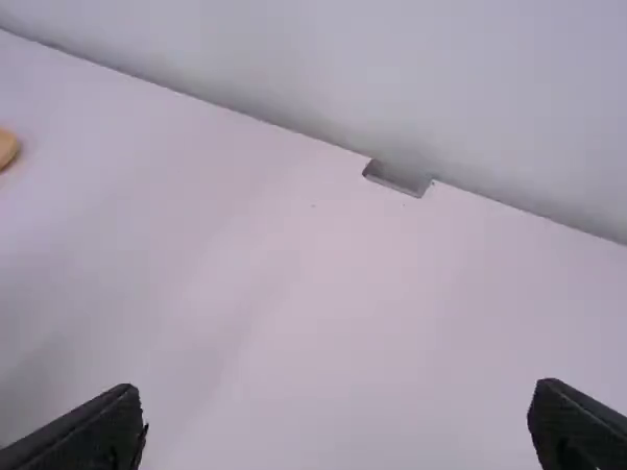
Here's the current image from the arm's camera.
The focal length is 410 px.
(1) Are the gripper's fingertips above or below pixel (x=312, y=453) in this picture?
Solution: above
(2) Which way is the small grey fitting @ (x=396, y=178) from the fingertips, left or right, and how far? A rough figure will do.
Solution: right 2 in
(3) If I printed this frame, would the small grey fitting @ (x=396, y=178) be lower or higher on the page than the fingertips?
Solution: higher
